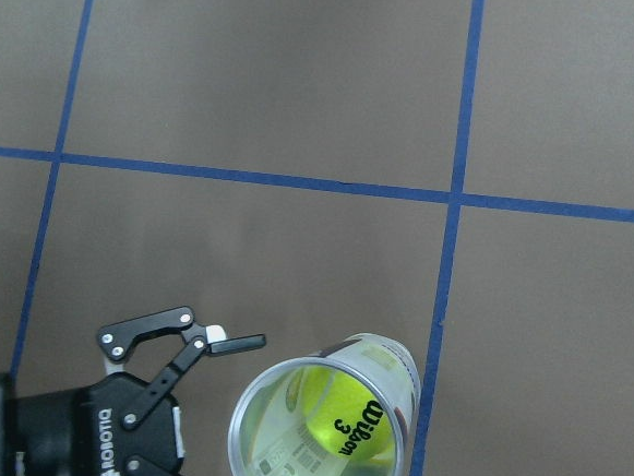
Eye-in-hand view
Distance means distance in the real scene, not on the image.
What is the Euclidean distance between the point at (518, 302) and the point at (595, 285)?
I'd say 5.7 centimetres.
How far is the point at (595, 285) from where the picture was taken?
Maybe 38.6 centimetres.
From where this photo was taken, how far away is the point at (363, 13)?
Somewhere near 45.8 centimetres.
How far away from the viewer does the point at (307, 430) sit?
About 31.6 centimetres from the camera.
How far off is the point at (450, 369) from the point at (307, 430)?
Just about 14.4 centimetres.
Distance between the point at (172, 289) and the point at (68, 344) please
I get 12.4 centimetres.
